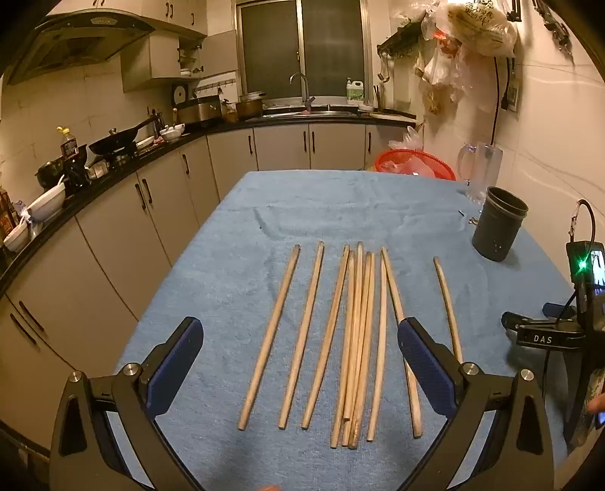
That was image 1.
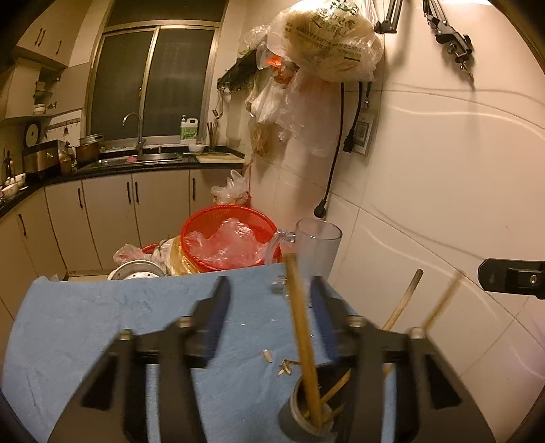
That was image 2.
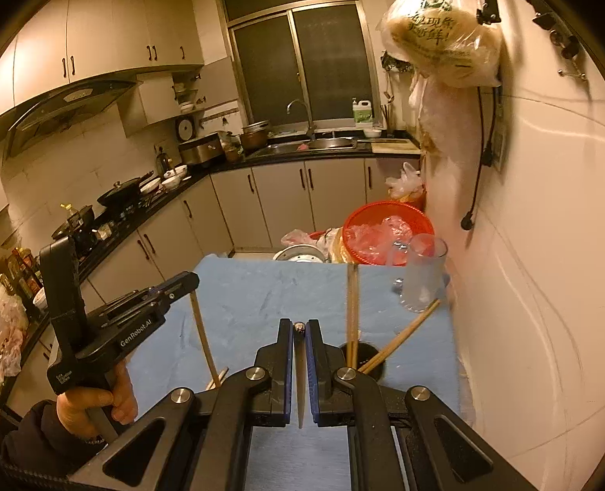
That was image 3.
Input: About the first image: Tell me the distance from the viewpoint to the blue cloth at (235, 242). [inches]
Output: 13in or so.
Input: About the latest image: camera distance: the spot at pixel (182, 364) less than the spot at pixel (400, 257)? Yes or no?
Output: yes
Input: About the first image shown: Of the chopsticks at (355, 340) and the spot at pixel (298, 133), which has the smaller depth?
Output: The chopsticks at (355, 340), I think.
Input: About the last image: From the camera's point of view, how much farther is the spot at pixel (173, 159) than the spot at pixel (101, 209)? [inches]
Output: Approximately 25in.
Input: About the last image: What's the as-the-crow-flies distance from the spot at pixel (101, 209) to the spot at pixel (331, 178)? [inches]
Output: It comes to 62in.
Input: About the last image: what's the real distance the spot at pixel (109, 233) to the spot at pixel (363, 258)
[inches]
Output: Approximately 47in.
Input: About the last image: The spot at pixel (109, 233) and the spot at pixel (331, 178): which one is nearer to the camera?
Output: The closer one is the spot at pixel (109, 233).
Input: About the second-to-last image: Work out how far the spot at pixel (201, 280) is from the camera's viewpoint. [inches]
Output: Depth: 15in.
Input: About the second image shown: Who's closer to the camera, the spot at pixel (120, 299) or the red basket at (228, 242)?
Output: Going with the spot at pixel (120, 299).
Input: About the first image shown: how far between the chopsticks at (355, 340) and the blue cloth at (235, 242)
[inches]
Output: They're about 9in apart.
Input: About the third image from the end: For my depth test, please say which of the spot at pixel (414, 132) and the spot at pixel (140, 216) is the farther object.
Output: The spot at pixel (414, 132).
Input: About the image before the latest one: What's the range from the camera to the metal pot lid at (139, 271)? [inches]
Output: It's roughly 26in from the lens.
